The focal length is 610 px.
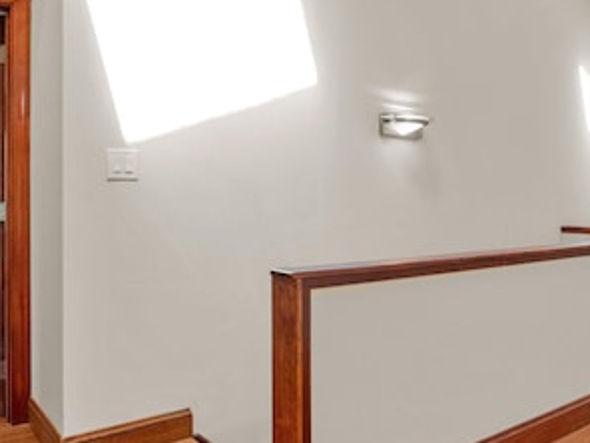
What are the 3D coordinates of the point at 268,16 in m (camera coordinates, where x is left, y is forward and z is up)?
(0.11, 3.11, 1.02)

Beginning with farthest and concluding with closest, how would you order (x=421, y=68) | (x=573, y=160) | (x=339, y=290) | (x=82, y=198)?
(x=573, y=160) > (x=421, y=68) > (x=82, y=198) > (x=339, y=290)

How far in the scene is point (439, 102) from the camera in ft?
12.7

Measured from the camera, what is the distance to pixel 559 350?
263 cm

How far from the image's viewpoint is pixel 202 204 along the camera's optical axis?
2.91 metres

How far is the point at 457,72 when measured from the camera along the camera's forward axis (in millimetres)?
3959

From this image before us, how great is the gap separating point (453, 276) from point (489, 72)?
2409 mm

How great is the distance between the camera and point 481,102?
13.4ft

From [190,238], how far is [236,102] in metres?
0.68

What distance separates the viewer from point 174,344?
9.39 ft

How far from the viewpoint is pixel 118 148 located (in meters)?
2.73

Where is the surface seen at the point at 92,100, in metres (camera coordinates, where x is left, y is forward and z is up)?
(0.81, 2.69, 0.50)

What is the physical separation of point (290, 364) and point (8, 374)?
6.18ft

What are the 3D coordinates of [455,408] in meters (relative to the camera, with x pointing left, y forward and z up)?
(-0.61, 2.25, -0.71)

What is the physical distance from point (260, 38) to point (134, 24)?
23.7 inches

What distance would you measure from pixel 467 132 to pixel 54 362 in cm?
275

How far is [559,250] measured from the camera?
257cm

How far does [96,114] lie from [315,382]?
1507mm

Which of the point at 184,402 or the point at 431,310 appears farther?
the point at 184,402

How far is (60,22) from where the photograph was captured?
267 cm

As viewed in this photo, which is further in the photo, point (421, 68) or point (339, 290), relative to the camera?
point (421, 68)

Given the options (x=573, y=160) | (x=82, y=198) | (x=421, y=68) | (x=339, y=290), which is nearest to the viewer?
(x=339, y=290)

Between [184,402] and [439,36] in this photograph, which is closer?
[184,402]
